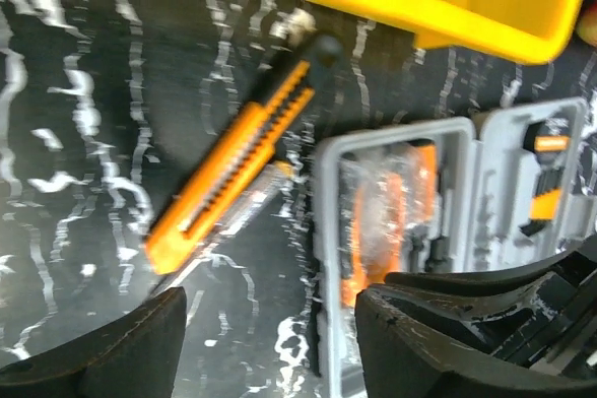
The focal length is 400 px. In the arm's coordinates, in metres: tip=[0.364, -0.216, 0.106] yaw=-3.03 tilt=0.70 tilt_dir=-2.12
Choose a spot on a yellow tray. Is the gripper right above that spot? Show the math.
Yellow tray: at (467, 27)
Going straight down, the gripper lands at: (202, 238)
Gap right in the picture ≈ 0.121 m
Gap up in the picture ≈ 0.107 m
Picture right, in the arm's axes = (cos(yaw), sin(yaw)) = (cos(-3.03), sin(-3.03)) = (-0.994, -0.111)
Picture up, in the arm's axes = (-sin(yaw), cos(yaw)) = (0.111, -0.994)
Move = gap right * picture right + gap up * picture up = 0.121 * (-0.994, -0.111) + 0.107 * (0.111, -0.994) = (-0.108, -0.120) m
New position = tip + move = (0.364, -0.216) + (-0.108, -0.120) = (0.256, -0.336) m
Distance to move = sqrt((-0.108)^2 + (-0.120)^2) = 0.161 m
Lined up (within 0.02 m)? 0.161 >= 0.02, so no
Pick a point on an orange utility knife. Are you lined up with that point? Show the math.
Orange utility knife: at (242, 152)
Going straight down, the gripper lands at: (202, 238)
Gap right in the picture ≈ 0.024 m
Gap up in the picture ≈ 0.046 m
Picture right, in the arm's axes = (cos(yaw), sin(yaw)) = (cos(-3.03), sin(-3.03)) = (-0.994, -0.111)
Picture up, in the arm's axes = (-sin(yaw), cos(yaw)) = (0.111, -0.994)
Move = gap right * picture right + gap up * picture up = 0.024 * (-0.994, -0.111) + 0.046 * (0.111, -0.994) = (-0.019, -0.048) m
New position = tip + move = (0.364, -0.216) + (-0.019, -0.048) = (0.345, -0.264) m
Distance to move = sqrt((-0.019)^2 + (-0.048)^2) = 0.052 m
Lined up (within 0.02 m)? 0.052 >= 0.02, so no
